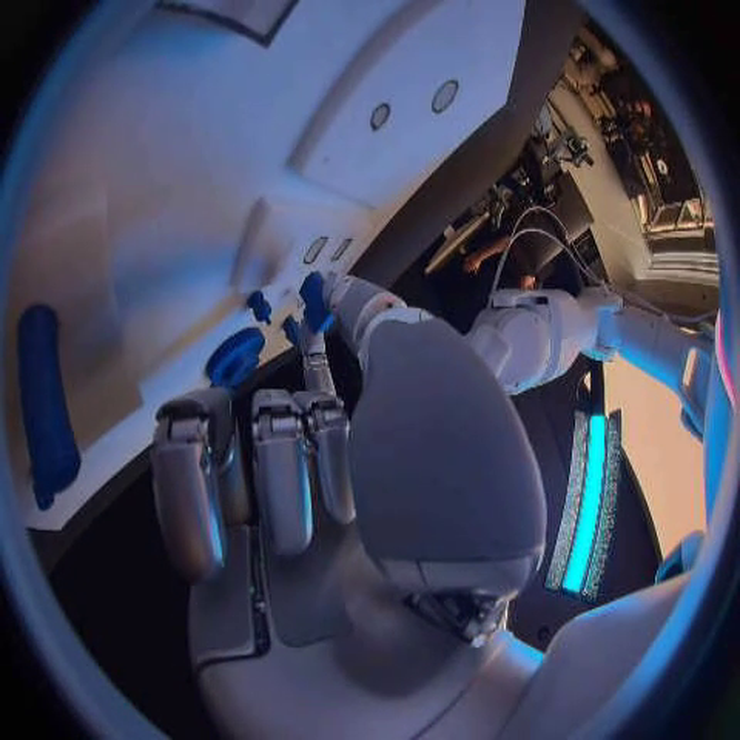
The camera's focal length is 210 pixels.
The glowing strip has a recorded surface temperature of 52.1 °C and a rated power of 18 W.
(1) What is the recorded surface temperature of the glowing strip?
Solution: 52.1 °C
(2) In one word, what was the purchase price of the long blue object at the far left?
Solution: Unknown
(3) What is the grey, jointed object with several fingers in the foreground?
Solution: A robotic hand
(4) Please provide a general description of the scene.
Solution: The photo is a circular, wide-angle view with a grey robotic hand in the foreground. Several blue objects lie on or near a pale surface to the left, and white robotic arm segments are visible to the right. A glowing cyan strip stands out against a dark area, and the background at the upper right is cluttered and warmly lit.
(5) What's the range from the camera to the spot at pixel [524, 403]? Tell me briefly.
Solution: Roughly 184.5 cm.
